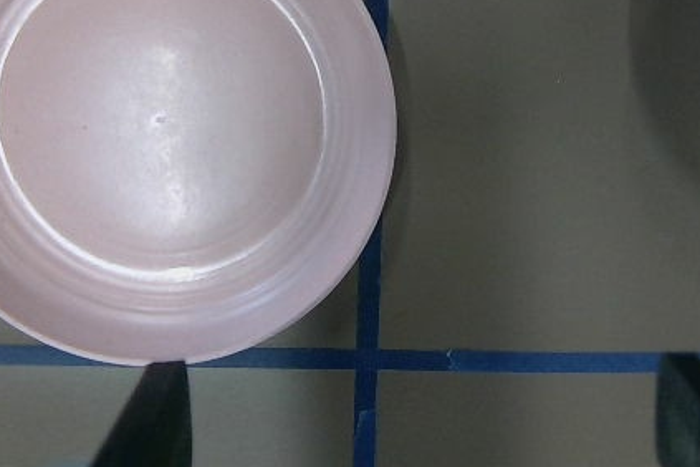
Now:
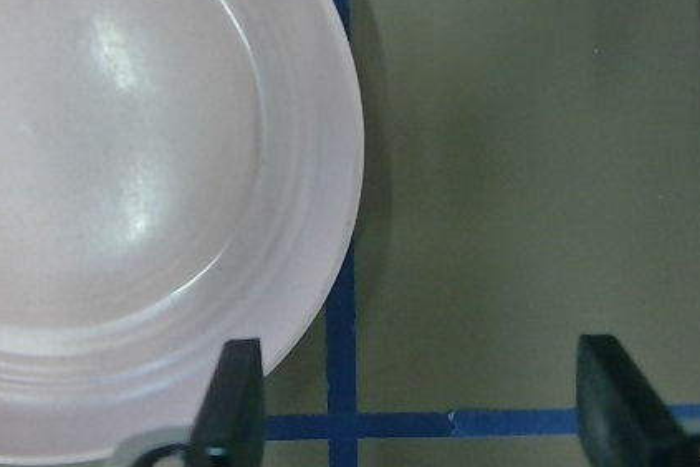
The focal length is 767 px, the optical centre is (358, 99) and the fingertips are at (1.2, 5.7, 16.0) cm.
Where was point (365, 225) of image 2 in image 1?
[392, 202]
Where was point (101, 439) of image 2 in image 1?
[194, 350]
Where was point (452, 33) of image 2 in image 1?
[458, 66]
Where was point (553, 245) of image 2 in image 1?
[527, 224]
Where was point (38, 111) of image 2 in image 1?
[166, 109]
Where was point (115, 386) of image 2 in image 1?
[204, 313]
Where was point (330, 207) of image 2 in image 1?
[368, 186]
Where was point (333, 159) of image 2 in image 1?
[372, 151]
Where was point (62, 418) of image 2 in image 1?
[165, 335]
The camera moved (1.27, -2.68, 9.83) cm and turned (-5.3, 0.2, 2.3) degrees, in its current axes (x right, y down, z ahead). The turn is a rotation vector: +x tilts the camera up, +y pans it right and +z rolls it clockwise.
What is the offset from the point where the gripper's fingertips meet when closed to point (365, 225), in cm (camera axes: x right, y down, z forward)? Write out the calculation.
Same point in image 1: (392, 202)
Lens distortion: small
Without the rotation = (392, 202) rotated by (5.3, -0.2, -2.3) degrees = (392, 129)
Disparity in y = 129 − 225 = -96 px
Pixels from centre = 129 − 99 = 30 px
Depth = (focal length × move down − pixels from centre × move ahead) / disparity = (767 × (-2.68) − 30 × 9.83) / (-96) = (-2055.56 − 294.9) / (-96) = -2350.46 / (-96) = 24.5 cm
Right of the camera = (x − centre x) × depth / focal length = (365 − 358) × 24.5 / 767 = 0.2 cm
Down from the camera = (y − centre y) × depth / focal length = (225 − 99) × 24.5 / 767 = 4.0 cm
From the fingertips = (right, down, depth) − fingertips = (0.2, 4.0, 24.5) − (1.2, 5.7, 16.0) = (-1.0, -1.7, 8.5) cm
Is that point where the fingertips would close? no
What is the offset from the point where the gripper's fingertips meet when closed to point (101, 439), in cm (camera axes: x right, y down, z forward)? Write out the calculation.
Same point in image 1: (194, 350)
Lens distortion: small
Without the rotation = (194, 350) rotated by (5.3, -0.2, -2.3) degrees = (204, 280)
Disparity in y = 280 − 439 = -159 px
Pixels from centre = 280 − 99 = 181 px
Depth = (focal length × move down − pixels from centre × move ahead) / disparity = (767 × (-2.68) − 181 × 9.83) / (-159) = (-2055.56 − 1779.23) / (-159) = -3834.79 / (-159) = 24.1 cm
Right of the camera = (x − centre x) × depth / focal length = (101 − 358) × 24.1 / 767 = -8.1 cm
Down from the camera = (y − centre y) × depth / focal length = (439 − 99) × 24.1 / 767 = 10.7 cm
From the fingertips = (right, down, depth) − fingertips = (-8.1, 10.7, 24.1) − (1.2, 5.7, 16.0) = (-9.3, 5.0, 8.1) cm
Is that point where the fingertips would close? no
